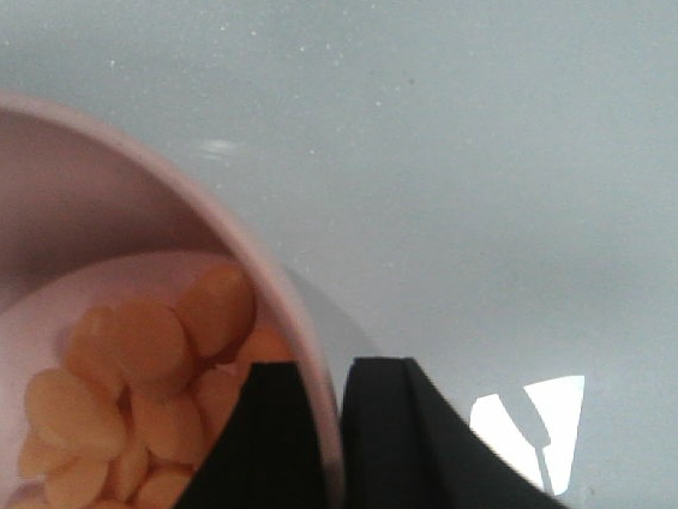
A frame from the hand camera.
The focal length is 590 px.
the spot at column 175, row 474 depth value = 14.9 cm
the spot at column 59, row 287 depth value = 15.2 cm
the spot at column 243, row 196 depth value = 17.3 cm
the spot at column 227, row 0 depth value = 16.3 cm
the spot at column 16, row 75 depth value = 17.2 cm
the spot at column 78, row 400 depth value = 14.2 cm
